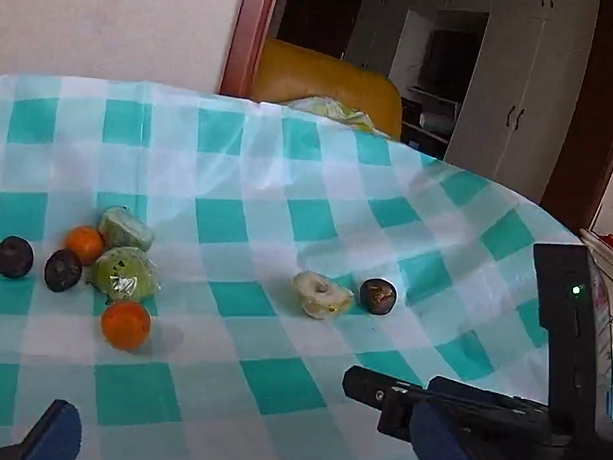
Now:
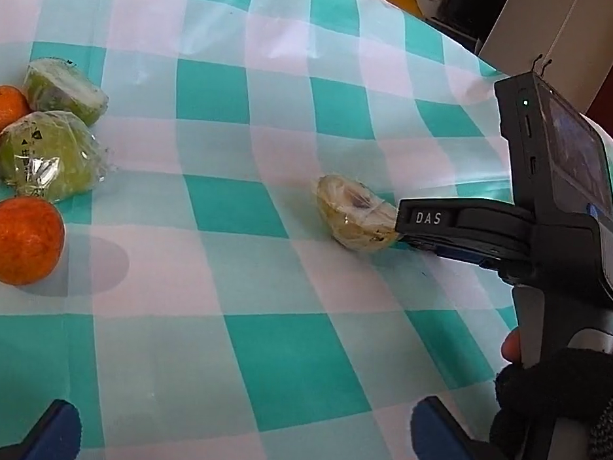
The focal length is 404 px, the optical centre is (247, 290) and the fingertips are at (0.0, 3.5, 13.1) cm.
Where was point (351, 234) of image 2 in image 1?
[314, 309]
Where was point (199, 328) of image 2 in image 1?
[226, 368]
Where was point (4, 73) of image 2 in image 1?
[81, 214]
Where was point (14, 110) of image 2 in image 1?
[96, 243]
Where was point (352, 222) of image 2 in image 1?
[314, 302]
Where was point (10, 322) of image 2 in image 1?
[124, 367]
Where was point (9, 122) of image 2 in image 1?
[98, 253]
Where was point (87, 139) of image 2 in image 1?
[150, 265]
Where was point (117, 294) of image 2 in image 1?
[180, 352]
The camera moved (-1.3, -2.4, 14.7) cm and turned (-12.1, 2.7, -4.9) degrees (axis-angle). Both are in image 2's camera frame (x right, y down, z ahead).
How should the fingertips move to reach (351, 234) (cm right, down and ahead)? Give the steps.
Match in image 1: (314, 309)
Lens distortion: small
With the camera's turn undone = (314, 309) rotated by (12.1, -2.7, 4.9) degrees = (297, 228)
Parallax in x = 297 − 351 = -54 px
Pixels from centre = 297 − 247 = 50 px
Depth = (focal length × move right − pixels from centre × move ahead) ÷ parallax = (404 × (-1.3) − 50 × 14.7) ÷ (-54) = (-525.2 − 735) ÷ (-54) = -1260.2 ÷ (-54) = 23.3 cm
Right of the camera ≈ 6.2 cm
Down from the camera ≈ -3.3 cm
Offset = (right, down, depth) − fingertips = (6.2, -3.3, 23.3) − (0.0, 3.5, 13.1) = (6.2, -6.8, 10.2) cm
Between the fingers? no
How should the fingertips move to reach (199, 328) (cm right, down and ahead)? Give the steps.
Match in image 1: (226, 368)
Lens distortion: small
With the camera's turn undone = (226, 368) rotated by (12.1, -2.7, 4.9) degrees = (204, 279)
Parallax in y = 279 − 328 = -49 px
Pixels from centre = 279 − 290 = -11 px
Depth = (focal length × move down − pixels from centre × move ahead) ÷ parallax = (404 × (-2.4) − (-11) × 14.7) ÷ (-49) = (-969.6 − (-161.7)) ÷ (-49) = -807.9 ÷ (-49) = 16.5 cm
Right of the camera = (x − centre x) × depth ÷ focal length = (199 − 247) × 16.5 ÷ 404 = -2.0 cm
Down from the camera = (y − centre y) × depth ÷ focal length = (328 − 290) × 16.5 ÷ 404 = 1.6 cm
Offset = (right, down, depth) − fingertips = (-2.0, 1.6, 16.5) − (0.0, 3.5, 13.1) = (-2.0, -1.9, 3.4) cm
Between the fingers? no
